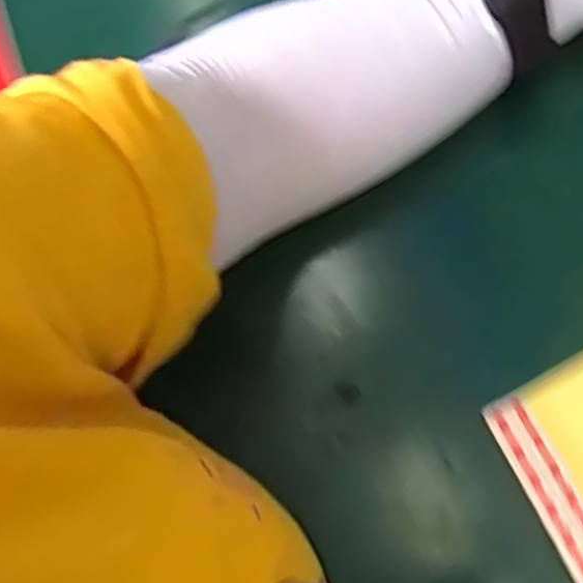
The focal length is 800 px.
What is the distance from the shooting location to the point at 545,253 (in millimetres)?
430

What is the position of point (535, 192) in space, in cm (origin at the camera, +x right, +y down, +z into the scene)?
(13.2, -5.4, 41.5)

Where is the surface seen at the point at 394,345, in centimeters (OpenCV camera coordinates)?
(5.8, 2.8, 44.3)

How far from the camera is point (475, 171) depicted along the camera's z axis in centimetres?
40.8

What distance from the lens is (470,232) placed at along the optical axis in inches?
16.74

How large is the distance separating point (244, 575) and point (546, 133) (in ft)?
0.863

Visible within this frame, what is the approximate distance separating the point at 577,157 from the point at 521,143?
3.2 centimetres

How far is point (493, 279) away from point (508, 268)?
0.034ft

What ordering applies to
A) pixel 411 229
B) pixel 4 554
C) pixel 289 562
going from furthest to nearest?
pixel 411 229, pixel 289 562, pixel 4 554

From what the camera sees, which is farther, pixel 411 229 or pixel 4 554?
pixel 411 229

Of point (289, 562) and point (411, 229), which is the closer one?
point (289, 562)

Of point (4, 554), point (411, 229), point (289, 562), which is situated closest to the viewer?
point (4, 554)

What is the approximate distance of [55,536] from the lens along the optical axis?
216 mm

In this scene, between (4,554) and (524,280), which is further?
(524,280)

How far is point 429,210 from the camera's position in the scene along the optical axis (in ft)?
1.371

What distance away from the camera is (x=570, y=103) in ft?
1.255

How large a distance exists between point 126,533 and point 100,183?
101 millimetres

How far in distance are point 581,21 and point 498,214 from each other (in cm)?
11.2

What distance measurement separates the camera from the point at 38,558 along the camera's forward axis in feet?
0.697

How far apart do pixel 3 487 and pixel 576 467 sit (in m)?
0.212

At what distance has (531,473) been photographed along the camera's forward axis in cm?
31.9

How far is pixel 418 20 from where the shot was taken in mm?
331

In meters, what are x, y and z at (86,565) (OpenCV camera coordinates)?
(-0.049, 0.067, 0.219)
